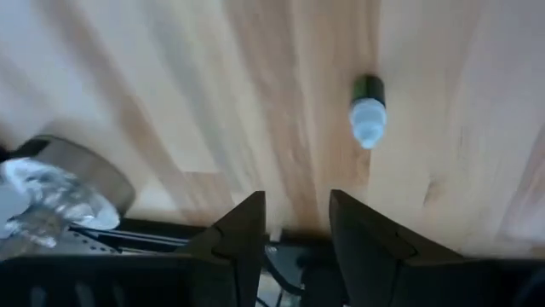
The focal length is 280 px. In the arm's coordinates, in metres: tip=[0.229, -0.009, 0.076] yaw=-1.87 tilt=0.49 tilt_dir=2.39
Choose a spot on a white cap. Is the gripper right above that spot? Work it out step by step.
White cap: at (368, 113)
Where the gripper would land: (325, 83)
Gap right in the picture: about 0.027 m
Gap up in the picture: about 0.002 m
Picture right, in the arm's axes = (cos(yaw), sin(yaw)) = (cos(-1.87), sin(-1.87)) = (-0.295, -0.956)
Picture up, in the arm's axes = (-sin(yaw), cos(yaw)) = (0.956, -0.295)
Move = gap right * picture right + gap up * picture up = 0.027 * (-0.295, -0.956) + 0.002 * (0.956, -0.295) = (-0.006, -0.026) m
Target = tip + move = (0.229, -0.009) + (-0.006, -0.026) = (0.223, -0.035) m
Distance to move = sqrt((-0.006)^2 + (-0.026)^2) = 0.027 m
Lined up (within 0.02 m)? 0.027 >= 0.02, so no
